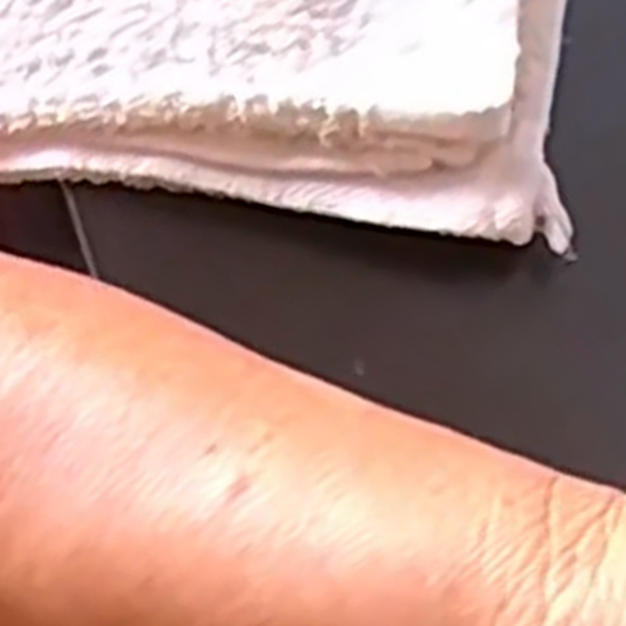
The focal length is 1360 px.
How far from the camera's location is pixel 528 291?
0.32 m

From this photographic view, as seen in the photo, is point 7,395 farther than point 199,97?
No

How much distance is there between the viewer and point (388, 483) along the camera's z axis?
0.21 m

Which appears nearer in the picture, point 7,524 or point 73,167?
point 7,524

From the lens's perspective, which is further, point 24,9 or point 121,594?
point 24,9

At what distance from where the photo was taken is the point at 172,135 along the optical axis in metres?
0.30

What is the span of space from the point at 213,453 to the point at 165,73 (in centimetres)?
11.6

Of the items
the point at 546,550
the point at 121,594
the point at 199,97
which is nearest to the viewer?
the point at 546,550

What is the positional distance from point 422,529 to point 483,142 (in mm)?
124

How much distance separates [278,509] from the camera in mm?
213

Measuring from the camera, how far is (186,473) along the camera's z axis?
22.0 centimetres

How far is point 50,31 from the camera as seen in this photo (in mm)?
313

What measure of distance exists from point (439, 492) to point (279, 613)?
0.03m

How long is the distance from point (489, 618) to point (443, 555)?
0.036ft

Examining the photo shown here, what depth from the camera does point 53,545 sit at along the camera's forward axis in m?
0.23

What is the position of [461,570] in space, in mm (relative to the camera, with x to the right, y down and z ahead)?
(21, 37, 199)

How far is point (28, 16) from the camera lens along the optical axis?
315 mm

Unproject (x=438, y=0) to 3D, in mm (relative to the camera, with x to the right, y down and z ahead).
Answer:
(30, -74, 320)

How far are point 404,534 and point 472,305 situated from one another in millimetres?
121

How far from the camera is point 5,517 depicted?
0.754 ft

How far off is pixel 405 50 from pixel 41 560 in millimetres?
149

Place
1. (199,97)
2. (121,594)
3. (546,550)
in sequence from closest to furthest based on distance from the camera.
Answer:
(546,550) → (121,594) → (199,97)

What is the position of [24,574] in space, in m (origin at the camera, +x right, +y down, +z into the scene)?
(-0.049, 0.044, 0.228)
